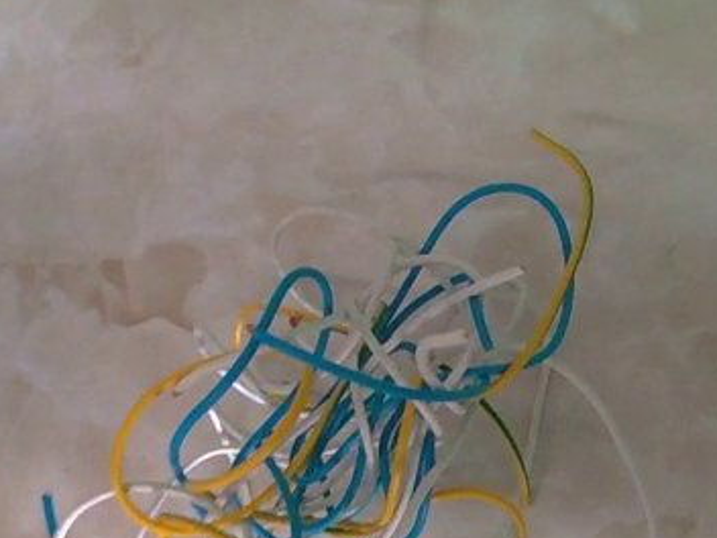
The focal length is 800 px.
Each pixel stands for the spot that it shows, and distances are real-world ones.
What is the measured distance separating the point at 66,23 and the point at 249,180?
10.4cm

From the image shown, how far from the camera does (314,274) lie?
0.675 ft

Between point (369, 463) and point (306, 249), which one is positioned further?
point (306, 249)

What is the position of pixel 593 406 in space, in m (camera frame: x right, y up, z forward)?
(0.052, -0.030, 0.174)

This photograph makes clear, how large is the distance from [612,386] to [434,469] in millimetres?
43

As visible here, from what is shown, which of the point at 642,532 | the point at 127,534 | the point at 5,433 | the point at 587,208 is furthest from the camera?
the point at 5,433

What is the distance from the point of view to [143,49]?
264 mm

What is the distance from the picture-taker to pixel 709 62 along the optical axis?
184mm

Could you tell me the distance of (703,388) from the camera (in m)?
0.17

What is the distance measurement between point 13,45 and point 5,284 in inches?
3.50

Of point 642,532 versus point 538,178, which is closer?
point 642,532

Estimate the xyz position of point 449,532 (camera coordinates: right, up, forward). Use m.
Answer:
(0.021, -0.060, 0.179)

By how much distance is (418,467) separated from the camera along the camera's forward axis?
6.81 inches

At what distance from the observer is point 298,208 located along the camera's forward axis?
0.726 feet

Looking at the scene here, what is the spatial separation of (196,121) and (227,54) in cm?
2.2

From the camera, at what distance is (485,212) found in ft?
0.65

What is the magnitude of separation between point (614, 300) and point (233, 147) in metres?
0.12

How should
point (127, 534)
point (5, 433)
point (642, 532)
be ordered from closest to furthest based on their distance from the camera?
point (642, 532)
point (127, 534)
point (5, 433)

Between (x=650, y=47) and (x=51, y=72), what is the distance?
0.19 m

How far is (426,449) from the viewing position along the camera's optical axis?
0.567ft

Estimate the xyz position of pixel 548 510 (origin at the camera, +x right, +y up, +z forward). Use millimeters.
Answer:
(42, -53, 171)

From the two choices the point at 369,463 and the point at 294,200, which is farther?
the point at 294,200

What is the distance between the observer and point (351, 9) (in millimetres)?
232
